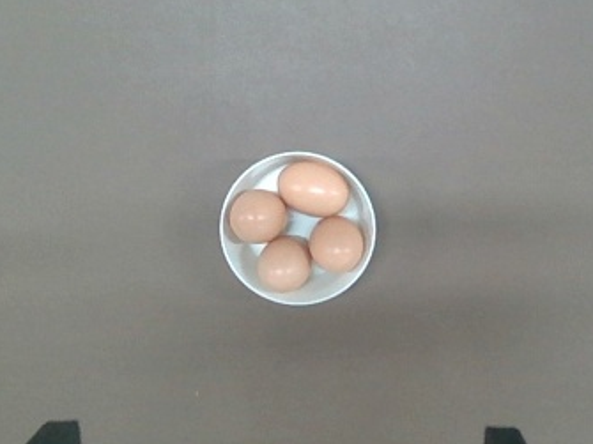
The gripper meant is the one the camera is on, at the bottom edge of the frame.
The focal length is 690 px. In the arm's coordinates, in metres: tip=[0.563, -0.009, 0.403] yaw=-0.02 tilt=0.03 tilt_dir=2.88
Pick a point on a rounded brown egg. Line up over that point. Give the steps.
Rounded brown egg: at (335, 239)
Going straight down, the gripper lands at: (327, 218)
Error right in the picture ≈ 0.006 m
Error up in the picture ≈ -0.015 m
Picture right, in the arm's axes = (cos(yaw), sin(yaw)) = (cos(-0.02), sin(-0.02)) = (1.000, -0.020)
Picture up, in the arm's axes = (-sin(yaw), cos(yaw)) = (0.020, 1.000)
Move = error right × picture right + error up × picture up = 0.006 × (1.000, -0.020) + (-0.015) × (0.020, 1.000) = (0.006, -0.015) m
New position = tip + move = (0.563, -0.009) + (0.006, -0.015) = (0.569, -0.024) m
Distance to move = √(0.006² + (-0.015)²) = 0.016 m
Lined up before moving (within 0.02 m)? 0.016 < 0.02, so yes
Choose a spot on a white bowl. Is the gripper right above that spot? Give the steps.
White bowl: at (323, 287)
Going straight down, the gripper lands at: (327, 218)
Error right in the picture ≈ -0.004 m
Error up in the picture ≈ -0.054 m
Picture right, in the arm's axes = (cos(yaw), sin(yaw)) = (cos(-0.02), sin(-0.02)) = (1.000, -0.020)
Picture up, in the arm's axes = (-sin(yaw), cos(yaw)) = (0.020, 1.000)
Move = error right × picture right + error up × picture up = -0.004 × (1.000, -0.020) + (-0.054) × (0.020, 1.000) = (-0.005, -0.054) m
New position = tip + move = (0.563, -0.009) + (-0.005, -0.054) = (0.558, -0.063) m
Distance to move = √((-0.005)² + (-0.054)²) = 0.054 m
Lined up (within 0.02 m)? 0.054 ≥ 0.02, so no
